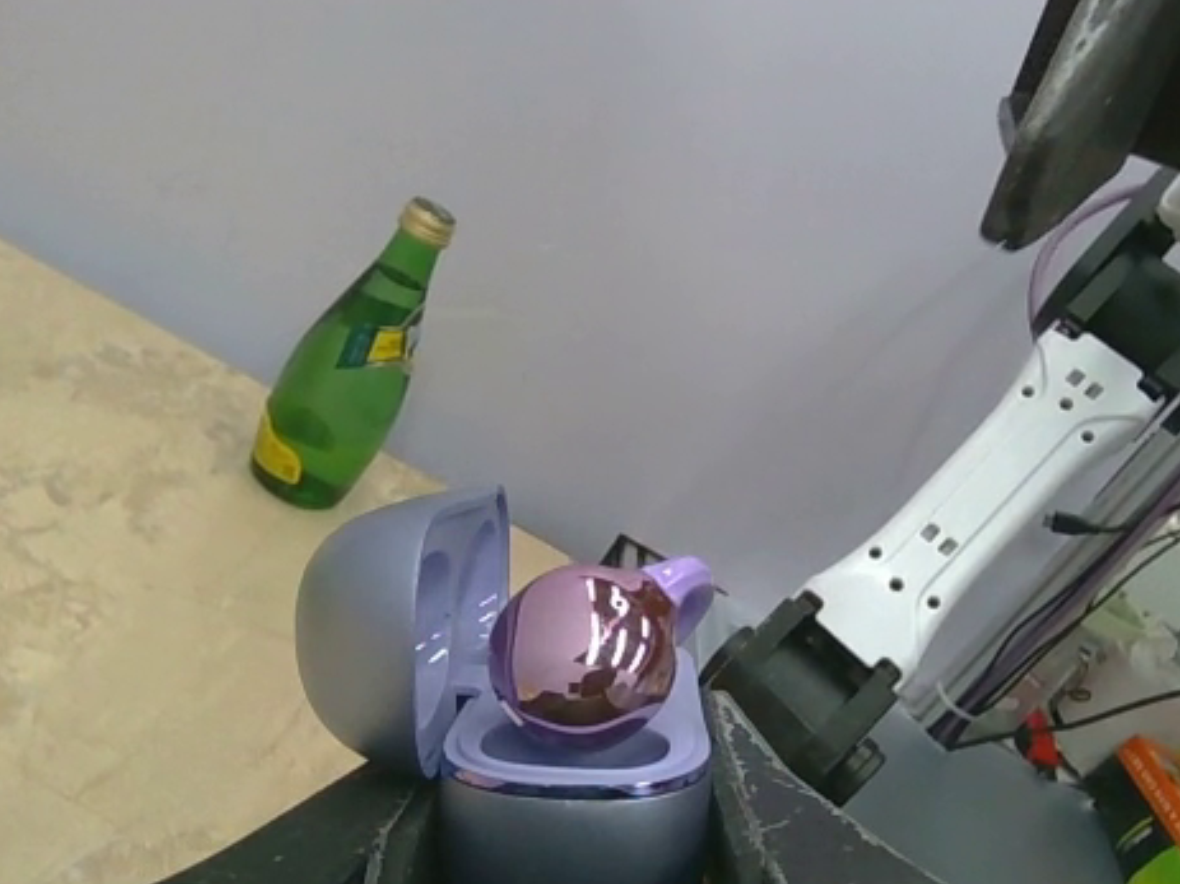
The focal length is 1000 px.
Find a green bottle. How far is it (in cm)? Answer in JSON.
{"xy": [342, 383], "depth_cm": 53.9}
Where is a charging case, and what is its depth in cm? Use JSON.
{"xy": [569, 847], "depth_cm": 9.0}
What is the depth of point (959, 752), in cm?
79.9
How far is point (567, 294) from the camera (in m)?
0.68
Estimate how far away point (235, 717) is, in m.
0.43
